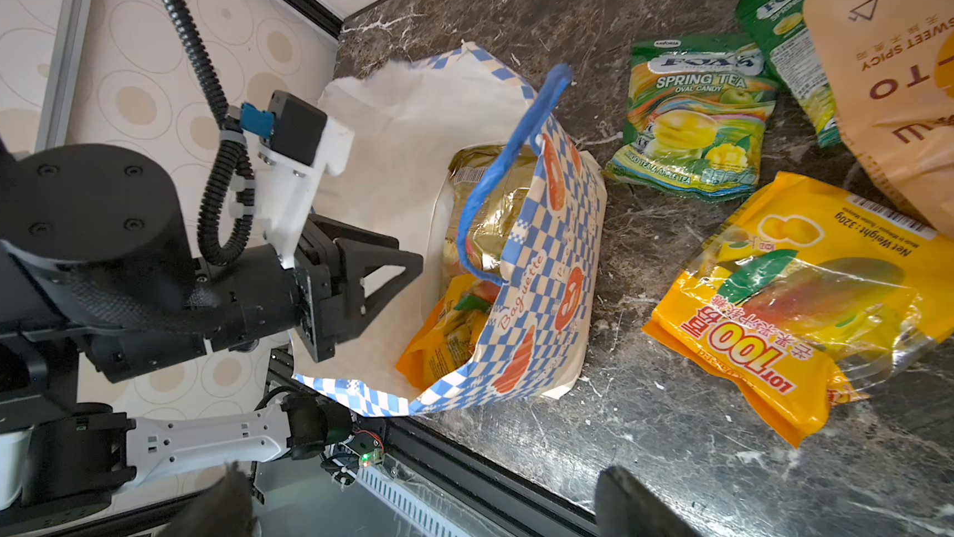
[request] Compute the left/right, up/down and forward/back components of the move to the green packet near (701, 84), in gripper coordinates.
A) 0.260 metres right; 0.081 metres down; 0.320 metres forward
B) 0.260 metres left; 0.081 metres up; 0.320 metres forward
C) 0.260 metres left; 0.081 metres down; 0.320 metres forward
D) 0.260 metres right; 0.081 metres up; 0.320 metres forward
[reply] D)
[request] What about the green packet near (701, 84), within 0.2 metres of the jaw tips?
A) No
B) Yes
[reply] A)
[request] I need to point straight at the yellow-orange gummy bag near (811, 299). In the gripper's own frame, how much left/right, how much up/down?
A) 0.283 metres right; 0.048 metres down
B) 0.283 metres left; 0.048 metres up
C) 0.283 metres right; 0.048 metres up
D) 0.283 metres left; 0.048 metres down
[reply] A)
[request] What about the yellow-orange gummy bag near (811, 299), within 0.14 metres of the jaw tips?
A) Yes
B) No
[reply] B)
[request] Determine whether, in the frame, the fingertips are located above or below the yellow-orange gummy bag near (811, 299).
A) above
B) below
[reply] B)
